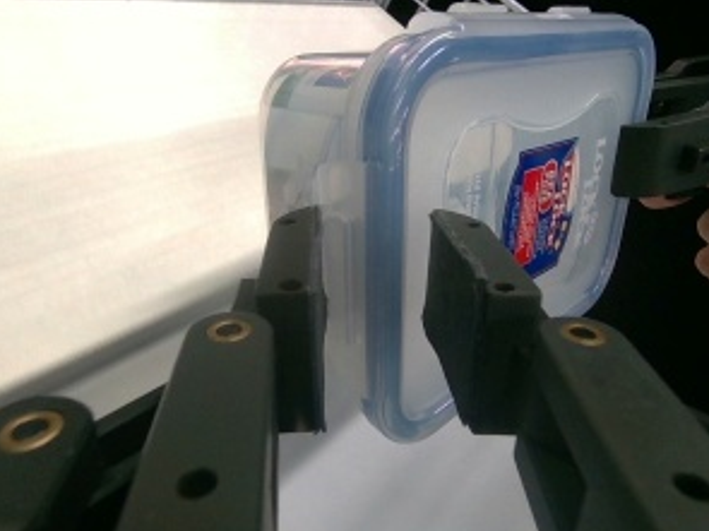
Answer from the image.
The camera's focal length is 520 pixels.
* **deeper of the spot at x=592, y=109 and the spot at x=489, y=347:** spot at x=592, y=109
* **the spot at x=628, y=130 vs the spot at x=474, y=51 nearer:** spot at x=474, y=51
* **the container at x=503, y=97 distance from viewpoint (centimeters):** 13
